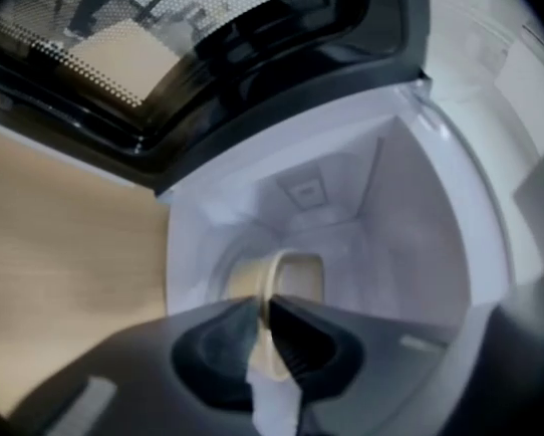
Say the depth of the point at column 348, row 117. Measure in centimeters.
8.0 cm

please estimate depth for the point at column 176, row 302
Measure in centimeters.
10.6 cm

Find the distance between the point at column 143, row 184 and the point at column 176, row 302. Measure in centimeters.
11.3 cm

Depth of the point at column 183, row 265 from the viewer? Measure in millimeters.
114 mm

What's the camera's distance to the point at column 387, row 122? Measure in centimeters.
7.2 cm

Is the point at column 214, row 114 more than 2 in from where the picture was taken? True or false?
true

